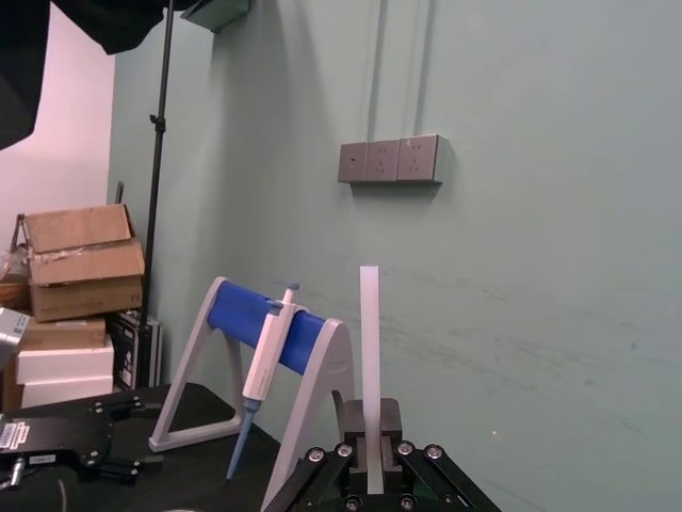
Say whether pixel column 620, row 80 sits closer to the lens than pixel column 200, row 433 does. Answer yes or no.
Yes.

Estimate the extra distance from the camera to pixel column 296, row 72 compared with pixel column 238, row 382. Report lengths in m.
0.408 m.

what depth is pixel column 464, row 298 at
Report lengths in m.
0.772 m.

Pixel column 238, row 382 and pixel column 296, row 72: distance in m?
0.836 m.

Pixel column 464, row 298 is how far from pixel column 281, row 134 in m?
0.711 m.

